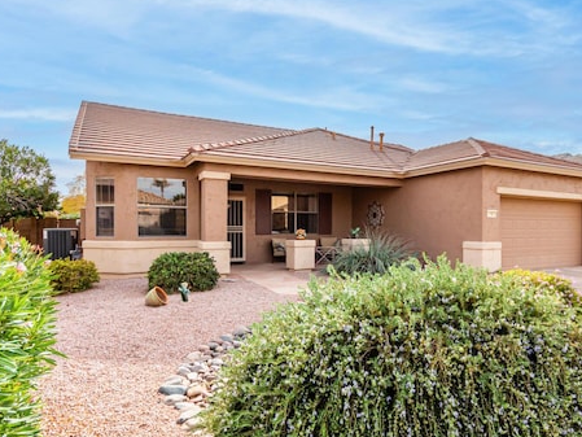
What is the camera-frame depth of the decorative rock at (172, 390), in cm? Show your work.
Opposite edges: (158, 390), (186, 389)
Physical size across the view ≈ 28.7 cm
Apparent size = √((186 - 158)² + (390 - 389)²) = 28 px
Focal length ≈ 410 px
Distance = focal length · physical size / apparent size = 410 · 28.7 / 28 = 420.2 cm
